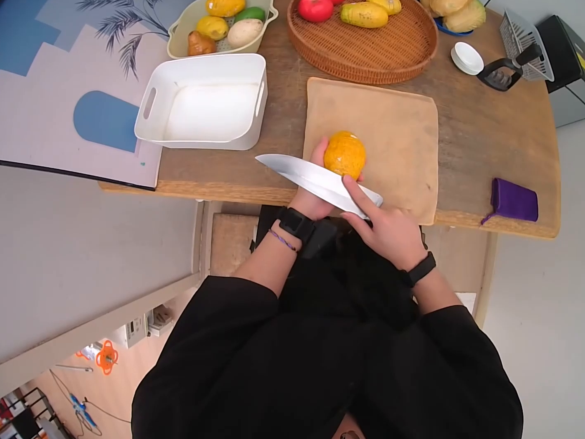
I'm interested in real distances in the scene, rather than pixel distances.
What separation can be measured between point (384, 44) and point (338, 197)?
40.6 centimetres

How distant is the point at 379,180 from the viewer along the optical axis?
440 millimetres

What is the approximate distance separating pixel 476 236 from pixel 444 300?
3.956ft

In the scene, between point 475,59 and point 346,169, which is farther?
point 475,59

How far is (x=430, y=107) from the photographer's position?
431 millimetres

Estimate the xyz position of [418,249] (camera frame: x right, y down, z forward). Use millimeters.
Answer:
(194, 46, 358)

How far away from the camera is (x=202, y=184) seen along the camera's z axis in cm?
48.7

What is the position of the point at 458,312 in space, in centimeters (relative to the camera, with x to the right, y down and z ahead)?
(27.6, 15.6, 33.7)

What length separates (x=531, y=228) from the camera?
43.9 centimetres

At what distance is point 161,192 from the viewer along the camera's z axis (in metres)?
0.493

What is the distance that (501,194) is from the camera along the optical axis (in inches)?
16.33

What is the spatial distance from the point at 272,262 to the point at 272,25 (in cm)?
55.3

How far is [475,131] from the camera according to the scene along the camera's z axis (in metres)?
0.450

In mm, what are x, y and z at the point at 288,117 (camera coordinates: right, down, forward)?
(-10, -201, 475)

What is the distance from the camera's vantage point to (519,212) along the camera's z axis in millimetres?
406

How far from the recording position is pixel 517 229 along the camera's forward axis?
1.433 ft

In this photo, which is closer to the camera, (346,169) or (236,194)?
(346,169)

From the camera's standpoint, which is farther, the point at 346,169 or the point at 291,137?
the point at 291,137

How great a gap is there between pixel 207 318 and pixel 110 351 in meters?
0.872

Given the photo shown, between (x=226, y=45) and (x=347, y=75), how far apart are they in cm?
30.3

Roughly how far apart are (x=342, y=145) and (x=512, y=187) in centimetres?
42.3
